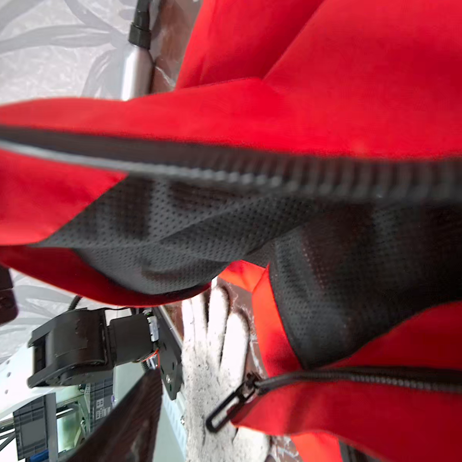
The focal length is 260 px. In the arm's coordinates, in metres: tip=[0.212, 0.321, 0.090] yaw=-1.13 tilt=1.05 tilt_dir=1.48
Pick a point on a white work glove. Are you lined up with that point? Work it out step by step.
White work glove: at (215, 340)
Going straight down, the gripper lands at: (331, 345)
Offset right in the picture ≈ -0.146 m
Offset up in the picture ≈ -0.049 m
Picture right, in the arm's axes = (cos(yaw), sin(yaw)) = (cos(-1.13), sin(-1.13)) = (0.427, -0.904)
Picture up, in the arm's axes = (-sin(yaw), cos(yaw)) = (0.904, 0.427)
Move = offset right × picture right + offset up × picture up = -0.146 × (0.427, -0.904) + (-0.049) × (0.904, 0.427) = (-0.107, 0.111) m
New position = tip + move = (0.212, 0.321) + (-0.107, 0.111) = (0.105, 0.432) m
Distance to move = √((-0.107)² + 0.111²) = 0.154 m
Lined up (within 0.02 m)? 0.154 ≥ 0.02, so no
